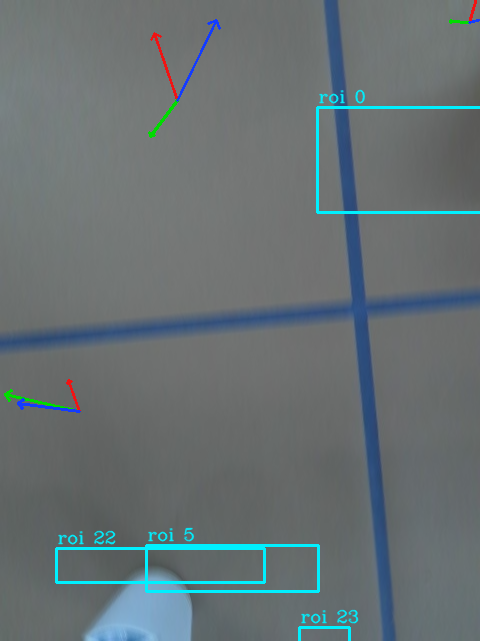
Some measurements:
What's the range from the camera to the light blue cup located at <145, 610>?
Approx. 302 millimetres.
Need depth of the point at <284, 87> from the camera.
Approx. 346 millimetres.
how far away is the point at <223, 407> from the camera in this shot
Approx. 354 millimetres.
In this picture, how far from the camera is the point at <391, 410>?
Approx. 346 millimetres.
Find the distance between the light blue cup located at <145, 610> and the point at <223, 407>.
Approx. 142 millimetres.
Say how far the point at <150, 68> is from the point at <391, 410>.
Approx. 314 millimetres.
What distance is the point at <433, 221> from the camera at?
Approx. 341 millimetres.
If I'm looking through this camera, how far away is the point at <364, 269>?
Approx. 345 millimetres.
